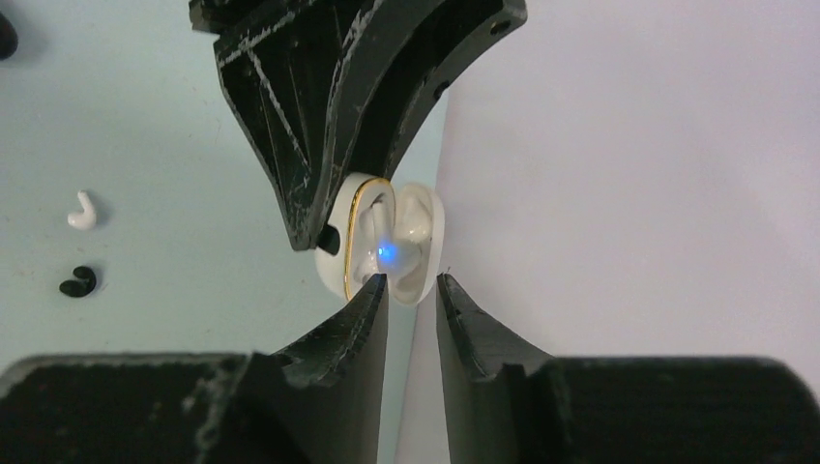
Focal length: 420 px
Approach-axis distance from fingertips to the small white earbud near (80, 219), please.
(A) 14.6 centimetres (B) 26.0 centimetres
A
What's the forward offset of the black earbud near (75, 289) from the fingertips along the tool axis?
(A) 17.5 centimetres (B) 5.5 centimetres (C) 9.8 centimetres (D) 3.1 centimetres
C
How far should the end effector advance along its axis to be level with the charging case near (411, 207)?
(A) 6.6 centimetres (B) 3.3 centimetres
B
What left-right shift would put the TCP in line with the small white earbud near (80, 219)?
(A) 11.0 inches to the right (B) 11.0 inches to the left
B
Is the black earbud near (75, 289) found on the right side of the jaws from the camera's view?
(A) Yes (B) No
B
